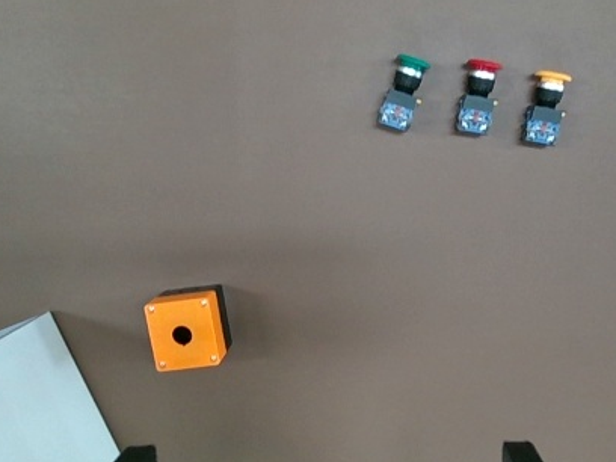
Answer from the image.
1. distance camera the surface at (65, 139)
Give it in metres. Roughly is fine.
0.70 metres.
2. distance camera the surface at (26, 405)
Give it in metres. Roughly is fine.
0.62 metres.
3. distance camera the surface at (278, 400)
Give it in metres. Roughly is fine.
0.73 metres.
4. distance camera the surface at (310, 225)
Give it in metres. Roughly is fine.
0.69 metres.
